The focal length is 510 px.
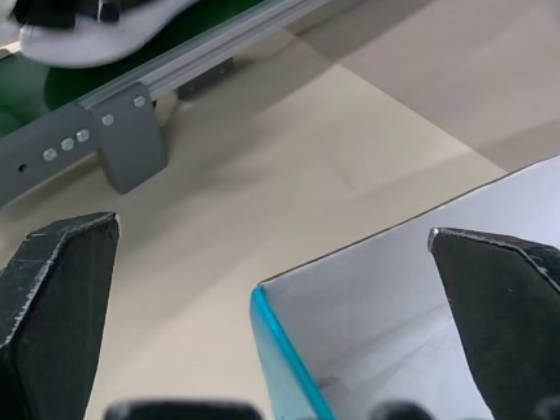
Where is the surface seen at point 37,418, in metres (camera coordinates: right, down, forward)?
(-0.029, 0.025, 0.060)

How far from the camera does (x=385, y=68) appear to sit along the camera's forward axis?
42.3 centimetres

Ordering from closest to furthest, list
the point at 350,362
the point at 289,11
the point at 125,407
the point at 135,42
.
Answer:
the point at 125,407, the point at 350,362, the point at 135,42, the point at 289,11

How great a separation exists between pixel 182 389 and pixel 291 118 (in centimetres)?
21.8

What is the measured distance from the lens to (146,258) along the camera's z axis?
0.966 feet

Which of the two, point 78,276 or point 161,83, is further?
point 161,83

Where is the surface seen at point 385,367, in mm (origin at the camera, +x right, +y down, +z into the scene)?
(46, 69, 229)

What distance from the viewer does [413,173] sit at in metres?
0.331

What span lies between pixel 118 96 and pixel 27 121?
53mm

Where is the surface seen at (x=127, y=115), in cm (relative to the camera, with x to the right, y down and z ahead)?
(-9.3, -5.8, 30.9)

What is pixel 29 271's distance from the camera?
67mm

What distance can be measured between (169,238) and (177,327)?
0.063 metres

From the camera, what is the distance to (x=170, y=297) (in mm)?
273

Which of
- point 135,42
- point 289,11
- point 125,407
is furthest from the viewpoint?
point 289,11

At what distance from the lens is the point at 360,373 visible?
230mm

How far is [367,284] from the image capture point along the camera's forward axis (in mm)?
200

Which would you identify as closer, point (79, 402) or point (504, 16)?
point (79, 402)

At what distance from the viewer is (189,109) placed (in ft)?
1.301

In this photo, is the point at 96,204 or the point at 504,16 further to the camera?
the point at 504,16

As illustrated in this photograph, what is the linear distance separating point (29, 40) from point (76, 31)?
0.026 m

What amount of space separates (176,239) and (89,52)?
4.67 inches

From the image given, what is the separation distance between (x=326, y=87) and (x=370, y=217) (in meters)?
0.145

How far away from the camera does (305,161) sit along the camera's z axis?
347mm
